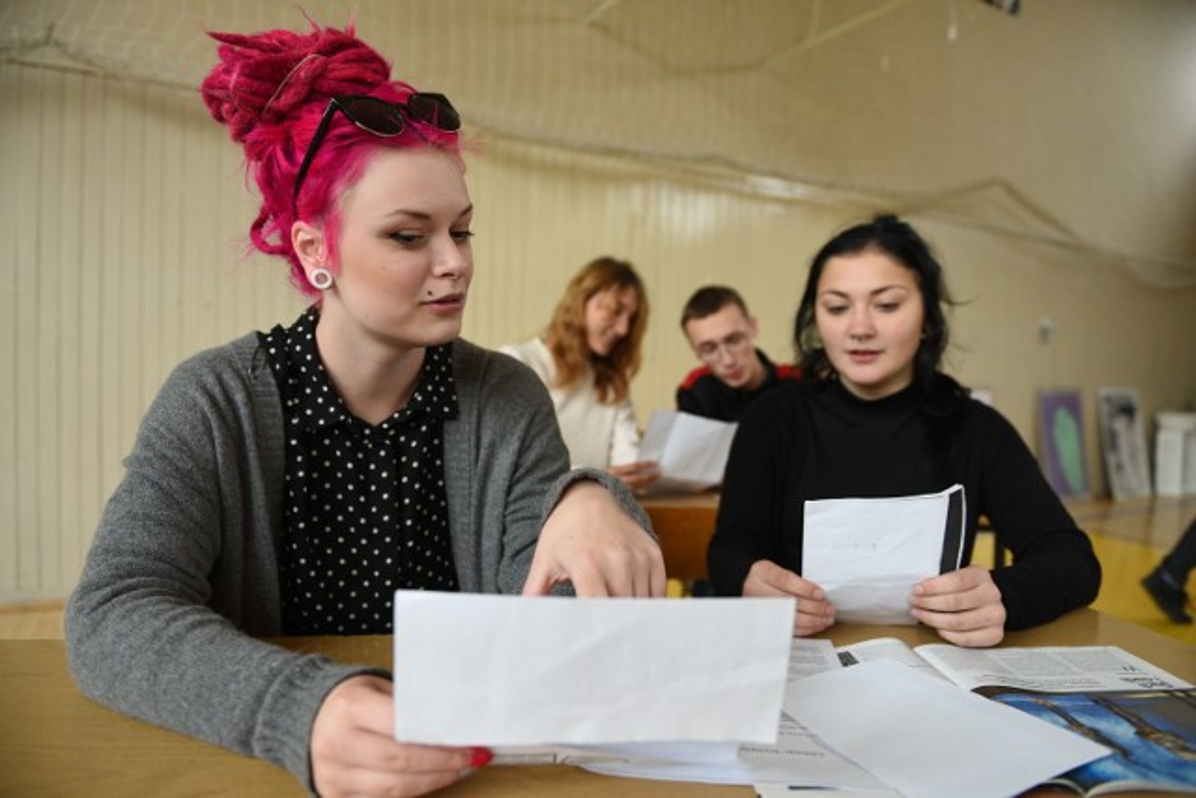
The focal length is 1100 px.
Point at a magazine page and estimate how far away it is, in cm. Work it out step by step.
Pixel: (1049, 668)
Edges: (918, 653), (1191, 686)
Apparent span = √((1191 − 918)² + (686 − 653)²) = 275 px
True span ≈ 24.0 cm
Depth = focal length × true span / apparent span = 1100 × 24.0 / 275 = 96.0 cm
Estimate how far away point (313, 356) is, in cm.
109.0
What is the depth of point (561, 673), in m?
0.660
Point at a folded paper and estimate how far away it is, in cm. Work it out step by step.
Pixel: (585, 669)
Edges: (395, 669), (783, 669)
Apparent span = 783 − 395 = 388 px
True span ≈ 23.4 cm
Depth = focal length × true span / apparent span = 1100 × 23.4 / 388 = 66.3 cm
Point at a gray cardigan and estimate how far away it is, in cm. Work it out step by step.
Pixel: (228, 537)
Edges: (71, 649), (548, 413)
Apparent span = √((548 − 71)² + (649 − 413)²) = 532 px
True span ≈ 46.7 cm
Depth = focal length × true span / apparent span = 1100 × 46.7 / 532 = 96.6 cm
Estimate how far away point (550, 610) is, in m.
0.651
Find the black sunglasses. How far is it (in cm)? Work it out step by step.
Pixel: (382, 120)
Edges: (307, 146), (451, 103)
Apparent span = √((451 − 307)² + (146 − 103)²) = 150 px
True span ≈ 13.6 cm
Depth = focal length × true span / apparent span = 1100 × 13.6 / 150 = 99.7 cm
